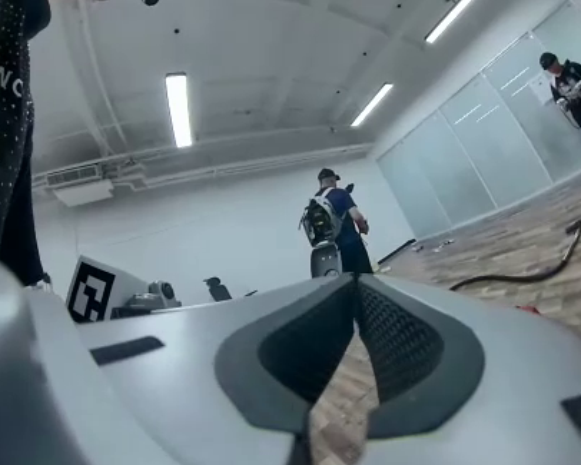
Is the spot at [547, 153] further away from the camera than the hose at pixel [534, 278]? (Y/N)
Y
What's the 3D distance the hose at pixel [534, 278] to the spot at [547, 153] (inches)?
111.9 inches or so.
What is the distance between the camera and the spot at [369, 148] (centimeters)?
It's about 524.3 centimeters away.
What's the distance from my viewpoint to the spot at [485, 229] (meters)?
Approximately 2.646 meters.
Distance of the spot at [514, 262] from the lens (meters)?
The depth is 1.352 meters.
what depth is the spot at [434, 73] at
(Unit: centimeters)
The depth is 287.4 centimeters.
